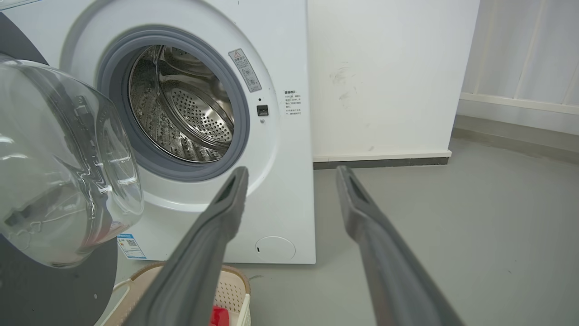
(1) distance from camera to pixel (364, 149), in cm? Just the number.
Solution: 109.8
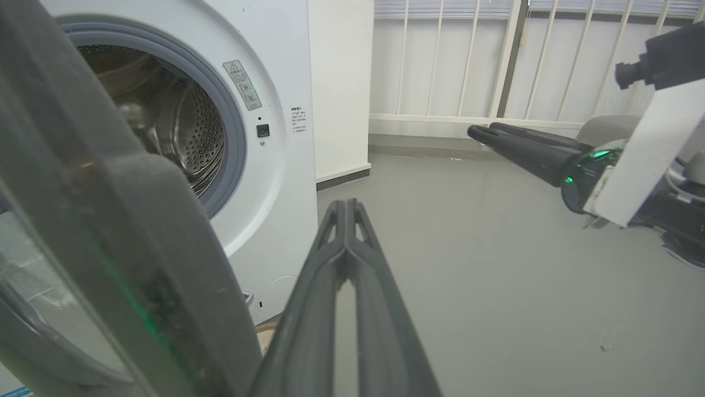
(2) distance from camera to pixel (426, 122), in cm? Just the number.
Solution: 195.6
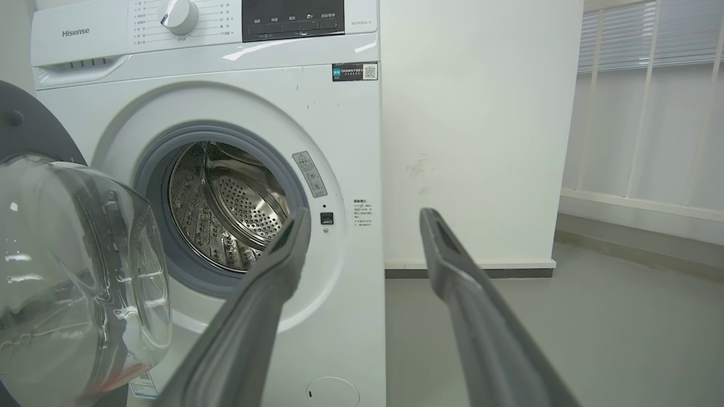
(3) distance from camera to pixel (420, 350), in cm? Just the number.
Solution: 79.7
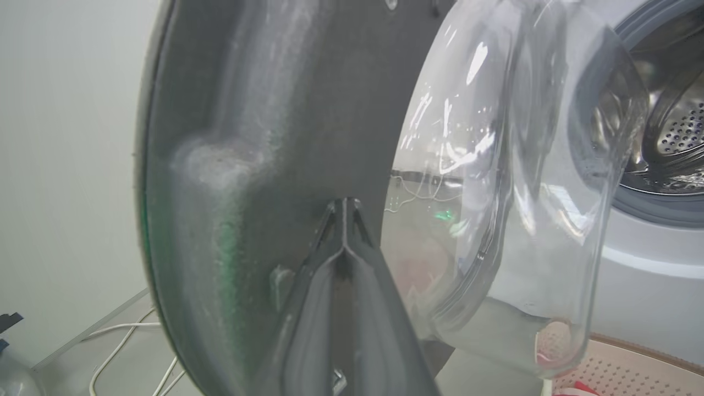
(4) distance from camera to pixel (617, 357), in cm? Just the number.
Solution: 40.5
